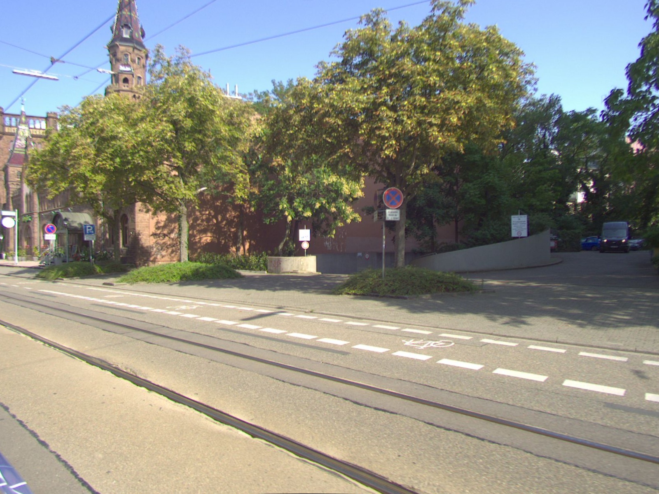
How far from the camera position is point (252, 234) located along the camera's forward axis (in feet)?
109

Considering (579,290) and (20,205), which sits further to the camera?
(20,205)

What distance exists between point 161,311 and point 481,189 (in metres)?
20.0

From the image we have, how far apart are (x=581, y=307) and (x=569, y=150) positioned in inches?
2306

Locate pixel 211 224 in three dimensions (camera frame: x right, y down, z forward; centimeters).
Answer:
(-928, -173, 3186)

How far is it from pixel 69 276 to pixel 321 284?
1496cm

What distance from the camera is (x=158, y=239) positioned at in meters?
30.2

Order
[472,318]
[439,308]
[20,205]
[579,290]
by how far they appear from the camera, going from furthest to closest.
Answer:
[20,205] > [579,290] > [439,308] > [472,318]

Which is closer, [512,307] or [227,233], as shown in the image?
[512,307]

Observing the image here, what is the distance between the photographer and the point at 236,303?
1201cm

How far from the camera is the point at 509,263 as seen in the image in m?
23.6

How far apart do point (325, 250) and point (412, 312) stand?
26465 mm

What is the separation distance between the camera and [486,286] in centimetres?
1472

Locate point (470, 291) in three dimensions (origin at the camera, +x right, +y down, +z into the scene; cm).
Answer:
(414, 127, 1237)

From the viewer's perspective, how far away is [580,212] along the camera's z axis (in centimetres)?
5737

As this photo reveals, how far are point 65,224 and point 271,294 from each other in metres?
26.2

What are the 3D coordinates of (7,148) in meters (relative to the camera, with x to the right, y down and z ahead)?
(-51.28, -15.22, 62.91)

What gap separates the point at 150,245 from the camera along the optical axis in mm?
29968

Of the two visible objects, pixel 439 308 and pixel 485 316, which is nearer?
pixel 485 316

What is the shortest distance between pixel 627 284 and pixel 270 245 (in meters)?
24.6

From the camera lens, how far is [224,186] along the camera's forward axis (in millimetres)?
27526

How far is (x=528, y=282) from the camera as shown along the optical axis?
1571 cm

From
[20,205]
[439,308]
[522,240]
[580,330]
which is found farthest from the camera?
[20,205]
